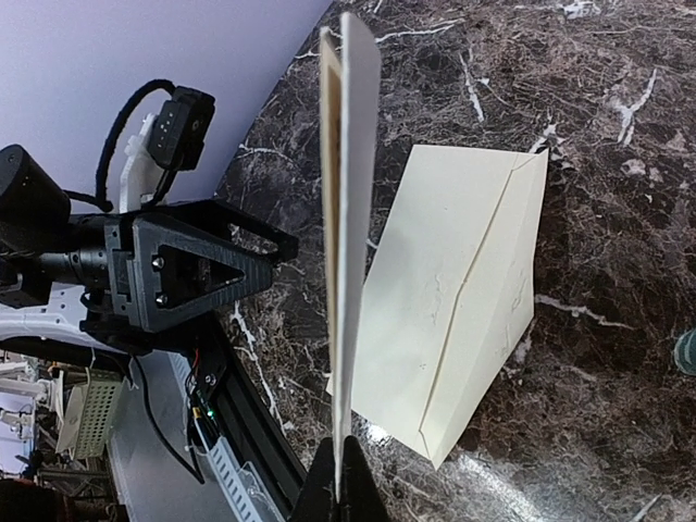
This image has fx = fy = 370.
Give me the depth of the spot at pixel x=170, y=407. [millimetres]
I'd say 480 mm.

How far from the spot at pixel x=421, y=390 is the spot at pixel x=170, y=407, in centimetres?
Best guess: 40.5 cm.

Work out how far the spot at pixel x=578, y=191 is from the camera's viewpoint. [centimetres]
Approximately 20.0 cm.

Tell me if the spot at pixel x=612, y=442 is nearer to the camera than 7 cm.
No

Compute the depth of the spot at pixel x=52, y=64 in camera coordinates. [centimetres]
About 35.8 cm.

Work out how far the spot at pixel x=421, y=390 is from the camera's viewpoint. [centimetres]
Approximately 24.0 cm.

